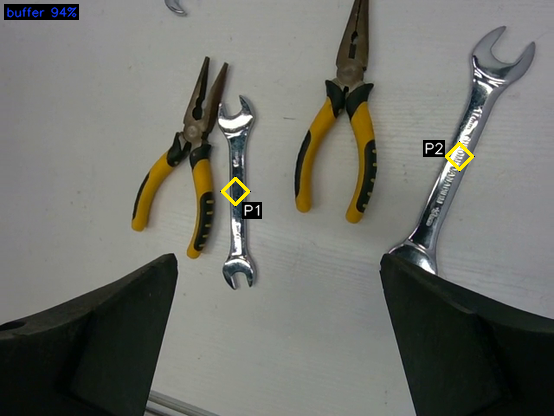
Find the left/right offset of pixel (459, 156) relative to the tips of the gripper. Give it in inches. My estimate is 4.8 inches right.
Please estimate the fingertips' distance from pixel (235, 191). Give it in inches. Approximately 5.5 inches.
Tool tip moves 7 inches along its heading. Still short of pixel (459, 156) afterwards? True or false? false
